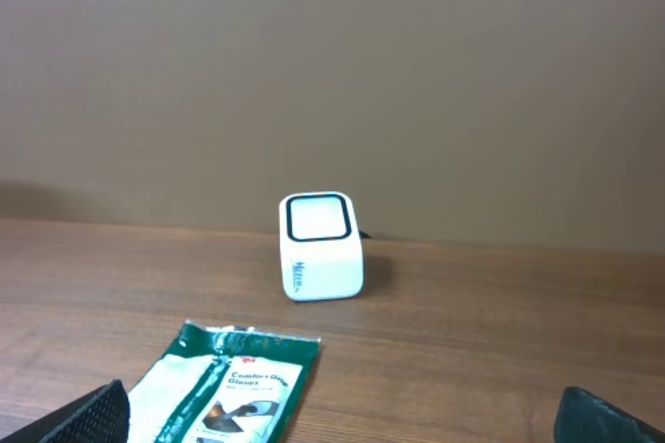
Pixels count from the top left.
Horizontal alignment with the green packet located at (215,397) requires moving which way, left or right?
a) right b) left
b) left

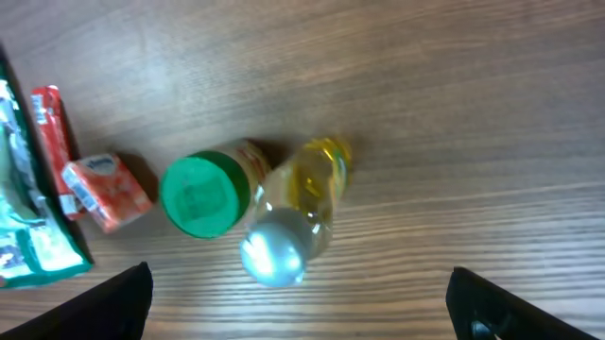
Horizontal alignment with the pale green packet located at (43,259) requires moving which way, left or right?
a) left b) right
a) left

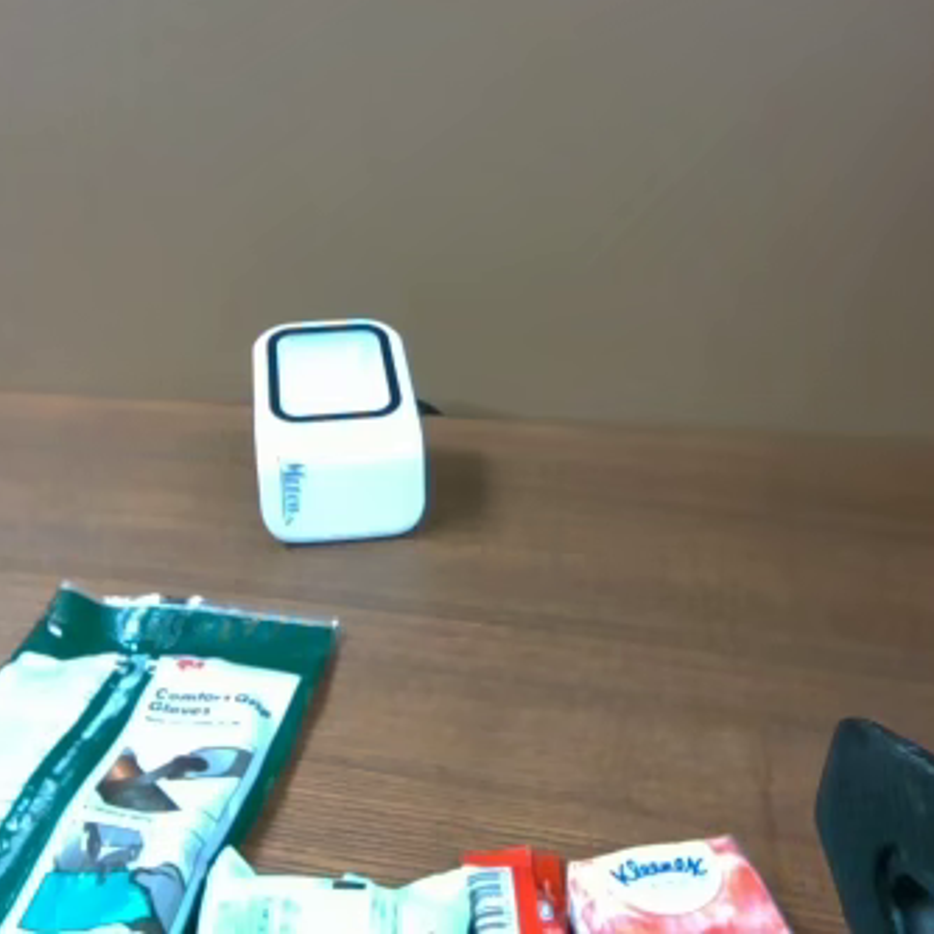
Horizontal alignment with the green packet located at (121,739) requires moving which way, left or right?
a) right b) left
b) left

